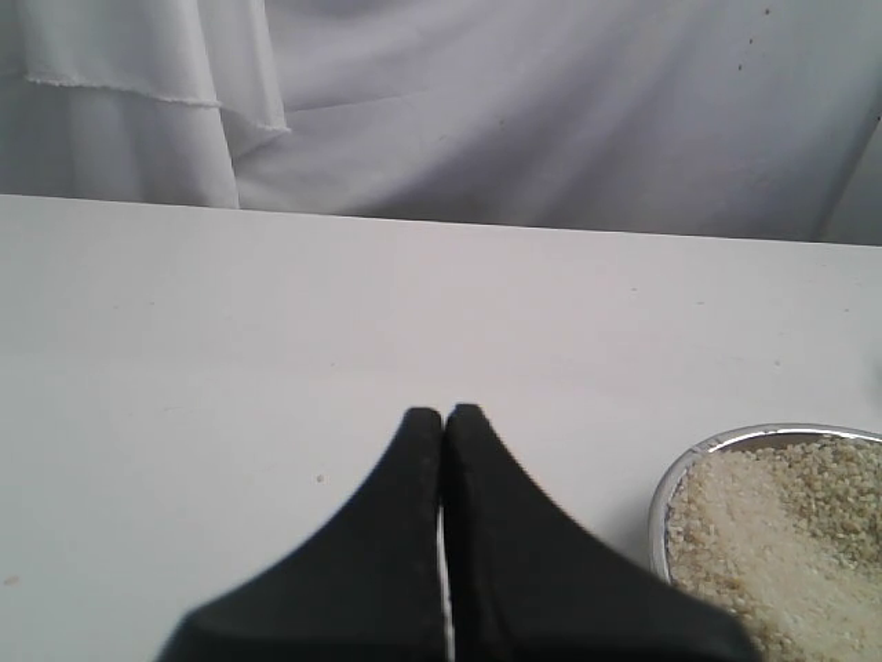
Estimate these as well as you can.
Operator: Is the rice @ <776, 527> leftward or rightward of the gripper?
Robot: Right
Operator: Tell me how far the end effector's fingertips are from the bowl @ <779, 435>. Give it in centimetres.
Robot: Roughly 29.8 cm
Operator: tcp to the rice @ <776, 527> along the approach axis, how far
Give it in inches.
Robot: Roughly 6.7 in
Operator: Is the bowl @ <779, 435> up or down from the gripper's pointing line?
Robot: Down
